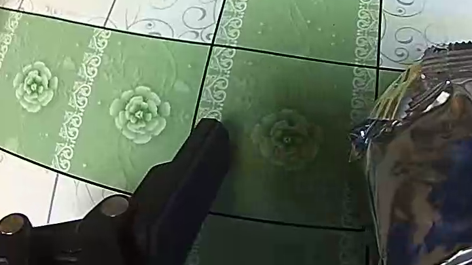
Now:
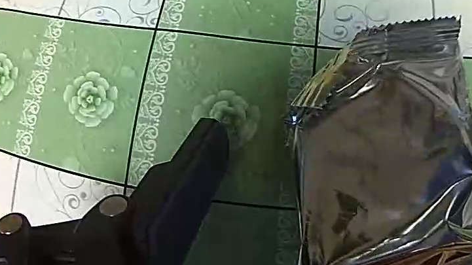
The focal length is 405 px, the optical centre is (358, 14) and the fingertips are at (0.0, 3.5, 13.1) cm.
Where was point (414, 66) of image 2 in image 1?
[471, 86]
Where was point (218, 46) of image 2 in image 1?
[278, 65]
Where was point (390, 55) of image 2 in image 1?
[449, 74]
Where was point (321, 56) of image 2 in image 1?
[383, 78]
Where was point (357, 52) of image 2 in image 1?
[421, 70]
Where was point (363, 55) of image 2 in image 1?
[426, 74]
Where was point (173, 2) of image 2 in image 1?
[230, 18]
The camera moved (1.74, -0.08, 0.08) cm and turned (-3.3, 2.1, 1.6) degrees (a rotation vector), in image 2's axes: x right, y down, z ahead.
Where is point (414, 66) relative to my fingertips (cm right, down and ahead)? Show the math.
Same point in image 1: (471, 86)
Lens distortion: too large to triangulate
Depth by eye ≈ 11.7 cm
Right of the camera = (x - centre x) * depth / focal length = (414 - 358) * 11.7 / 405 = 1.6 cm
Down from the camera = (y - centre y) * depth / focal length = (66 - 14) * 11.7 / 405 = 1.5 cm
From the fingertips = (right, down, depth) - fingertips = (1.6, 1.5, 11.7) - (0.0, 3.5, 13.1) = (1.6, -2.0, -1.4) cm
Between the fingers? no
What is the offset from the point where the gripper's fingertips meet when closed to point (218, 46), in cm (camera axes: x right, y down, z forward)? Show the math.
Same point in image 1: (278, 65)
Lens distortion: too large to triangulate
Depth by eye ≈ 13.9 cm
Right of the camera ≈ -5.0 cm
Down from the camera ≈ 1.2 cm
From the fingertips = (right, down, depth) - fingertips = (-5.0, 1.2, 13.9) - (0.0, 3.5, 13.1) = (-5.0, -2.3, 0.8) cm
Between the fingers? no
